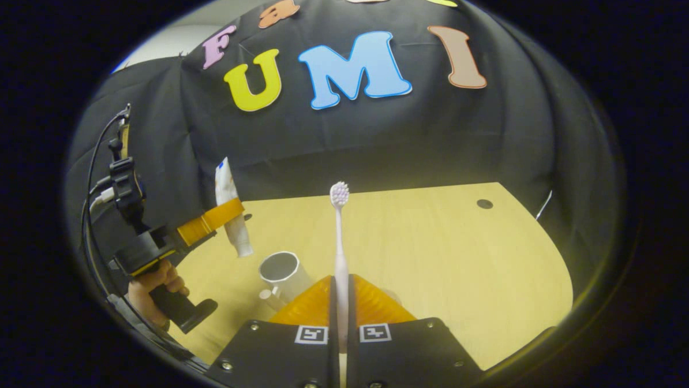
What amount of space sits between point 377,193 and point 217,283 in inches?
24.37

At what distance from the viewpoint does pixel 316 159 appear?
0.732 meters

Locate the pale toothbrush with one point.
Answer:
(339, 241)

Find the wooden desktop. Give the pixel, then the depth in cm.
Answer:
(444,258), 32.2 cm

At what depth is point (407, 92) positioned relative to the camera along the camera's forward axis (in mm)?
470

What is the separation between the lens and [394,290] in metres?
0.282

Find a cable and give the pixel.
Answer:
[92, 163]

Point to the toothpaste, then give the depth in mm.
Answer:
(227, 187), 230 mm

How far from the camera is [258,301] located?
0.966ft

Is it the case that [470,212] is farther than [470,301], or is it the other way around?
[470,212]

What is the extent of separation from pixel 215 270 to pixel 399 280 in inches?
19.17

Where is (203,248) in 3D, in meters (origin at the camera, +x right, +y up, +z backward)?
(-0.522, -0.224, -0.515)

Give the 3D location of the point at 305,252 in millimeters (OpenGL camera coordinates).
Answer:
(-96, -163, -430)

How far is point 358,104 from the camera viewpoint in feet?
1.835

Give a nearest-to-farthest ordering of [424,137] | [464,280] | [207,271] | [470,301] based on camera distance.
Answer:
[470,301]
[464,280]
[207,271]
[424,137]

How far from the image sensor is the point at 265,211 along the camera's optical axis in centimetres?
71.9

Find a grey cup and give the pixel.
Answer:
[283, 275]

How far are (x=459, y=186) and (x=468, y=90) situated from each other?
39.1 centimetres

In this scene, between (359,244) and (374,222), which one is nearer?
(359,244)

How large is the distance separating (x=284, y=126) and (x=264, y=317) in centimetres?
74.2

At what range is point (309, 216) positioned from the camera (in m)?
0.606

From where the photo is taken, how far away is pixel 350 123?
1.996ft
